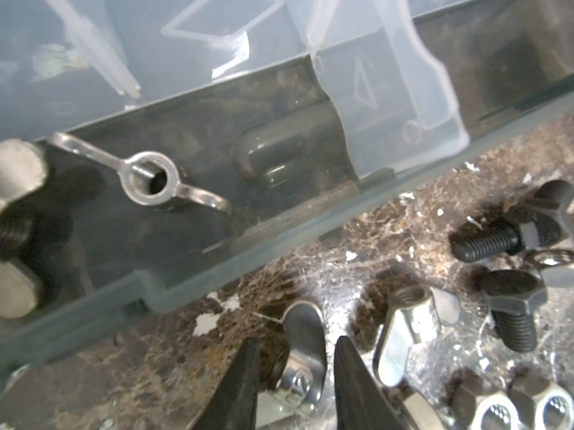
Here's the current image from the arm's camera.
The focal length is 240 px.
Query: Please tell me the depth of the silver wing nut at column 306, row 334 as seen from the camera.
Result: approx. 99 millimeters
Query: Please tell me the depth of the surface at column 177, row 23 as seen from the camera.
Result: approx. 67 millimeters
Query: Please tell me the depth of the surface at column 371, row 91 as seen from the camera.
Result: approx. 78 millimeters
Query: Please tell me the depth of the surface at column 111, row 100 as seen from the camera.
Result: approx. 84 millimeters
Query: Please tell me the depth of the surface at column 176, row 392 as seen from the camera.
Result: approx. 97 millimeters
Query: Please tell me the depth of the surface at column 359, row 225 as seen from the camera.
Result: approx. 112 millimeters
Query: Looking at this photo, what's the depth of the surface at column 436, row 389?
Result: approx. 114 millimeters
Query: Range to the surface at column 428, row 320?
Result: approx. 97 millimeters
